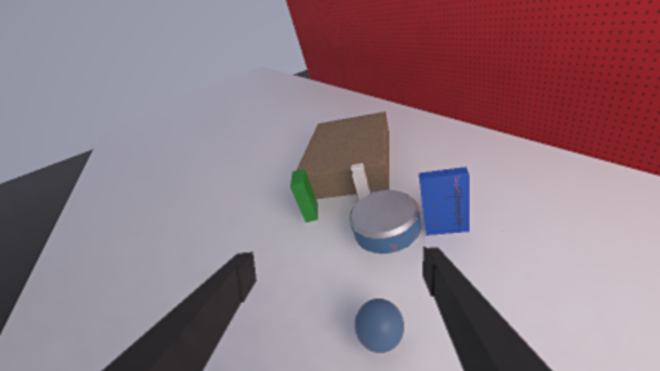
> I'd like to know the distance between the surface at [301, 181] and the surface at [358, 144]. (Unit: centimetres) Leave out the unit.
13.4
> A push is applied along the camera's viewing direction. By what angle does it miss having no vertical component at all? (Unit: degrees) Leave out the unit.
32
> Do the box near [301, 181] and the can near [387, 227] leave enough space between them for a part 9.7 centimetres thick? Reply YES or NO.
NO.
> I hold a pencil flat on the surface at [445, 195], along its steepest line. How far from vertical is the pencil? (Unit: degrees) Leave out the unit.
0
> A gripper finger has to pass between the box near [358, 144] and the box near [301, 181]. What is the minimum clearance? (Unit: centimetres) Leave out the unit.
1.0
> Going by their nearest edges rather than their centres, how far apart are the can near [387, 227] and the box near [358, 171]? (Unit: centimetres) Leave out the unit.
2.0
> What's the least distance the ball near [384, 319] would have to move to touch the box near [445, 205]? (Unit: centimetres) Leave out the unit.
10.8
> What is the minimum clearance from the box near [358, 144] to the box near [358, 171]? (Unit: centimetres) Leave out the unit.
1.5
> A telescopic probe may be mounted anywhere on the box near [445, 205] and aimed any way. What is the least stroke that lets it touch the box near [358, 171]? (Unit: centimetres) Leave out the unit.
9.2
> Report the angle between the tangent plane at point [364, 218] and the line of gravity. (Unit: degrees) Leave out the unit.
90
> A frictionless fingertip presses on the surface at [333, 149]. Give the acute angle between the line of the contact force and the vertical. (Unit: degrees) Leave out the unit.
0
